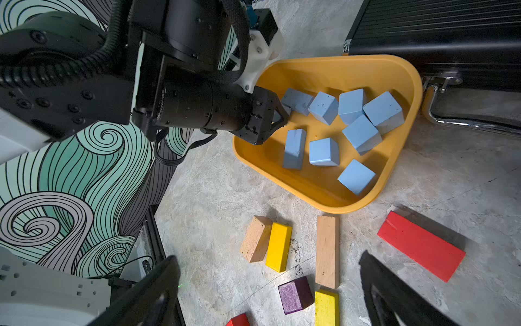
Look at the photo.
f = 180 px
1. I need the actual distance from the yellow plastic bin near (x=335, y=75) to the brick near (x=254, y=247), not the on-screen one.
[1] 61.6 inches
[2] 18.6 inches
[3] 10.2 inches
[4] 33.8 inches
[3] 10.2 inches
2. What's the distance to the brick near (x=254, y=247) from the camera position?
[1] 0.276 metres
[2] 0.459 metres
[1] 0.276 metres
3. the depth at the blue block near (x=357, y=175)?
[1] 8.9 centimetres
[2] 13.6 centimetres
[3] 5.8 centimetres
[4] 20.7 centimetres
[4] 20.7 centimetres
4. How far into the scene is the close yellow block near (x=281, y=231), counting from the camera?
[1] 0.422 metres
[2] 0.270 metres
[2] 0.270 metres
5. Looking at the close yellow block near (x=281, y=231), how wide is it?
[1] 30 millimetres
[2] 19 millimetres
[1] 30 millimetres
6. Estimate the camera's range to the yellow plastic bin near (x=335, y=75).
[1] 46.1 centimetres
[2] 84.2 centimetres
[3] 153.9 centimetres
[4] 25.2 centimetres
[4] 25.2 centimetres
